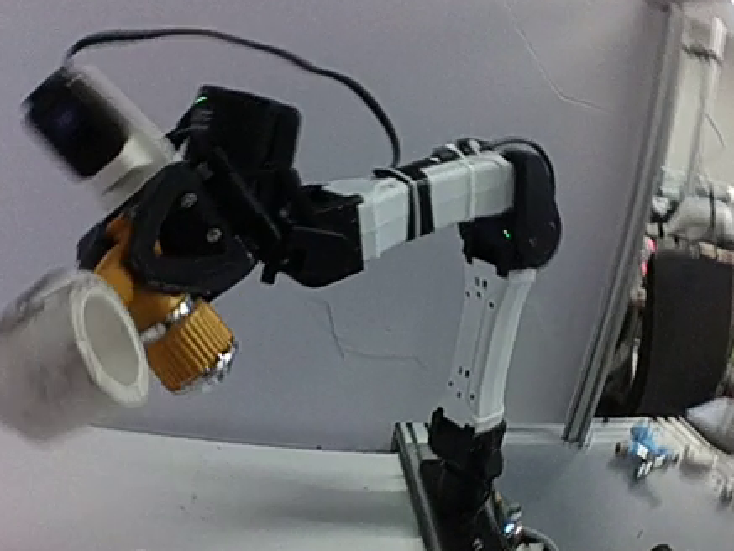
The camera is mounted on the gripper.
From the camera's point of view, is point (259, 345) more than 1000 millimetres away? Yes or no?
Answer: No
Compared with point (303, 281), is point (598, 41) farther from the camera? Yes or no?
Answer: Yes
Not the pixel distance, the real one: how far is point (219, 454) from point (304, 496)?
Answer: Roughly 149 millimetres in a straight line.
Straight-line distance, point (303, 281) to point (259, 345)?
Answer: They're about 430 millimetres apart.
